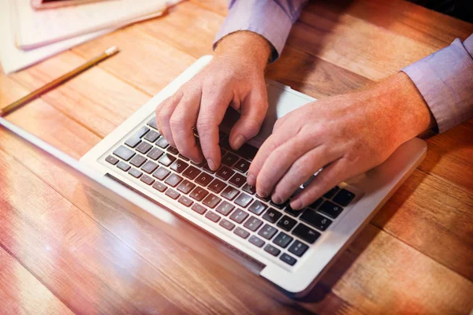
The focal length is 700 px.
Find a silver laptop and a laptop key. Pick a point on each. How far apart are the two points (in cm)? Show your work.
Silver laptop: pixel (236, 200), depth ≈ 76.3 cm
Laptop key: pixel (315, 220), depth ≈ 72.8 cm
Gap in the image plane ≈ 8.4 cm
Depth gap = 76.3 − 72.8 = 3.5 cm
Distance = √(gap in the image plane² + depth gap²) = √(8.4² + 3.5²) = 9.1 cm
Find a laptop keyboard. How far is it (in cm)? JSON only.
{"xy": [228, 193], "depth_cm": 77.2}
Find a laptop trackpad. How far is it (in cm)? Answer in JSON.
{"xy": [274, 111], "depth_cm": 85.4}
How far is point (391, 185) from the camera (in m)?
0.756
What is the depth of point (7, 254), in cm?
78.9
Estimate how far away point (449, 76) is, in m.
0.812
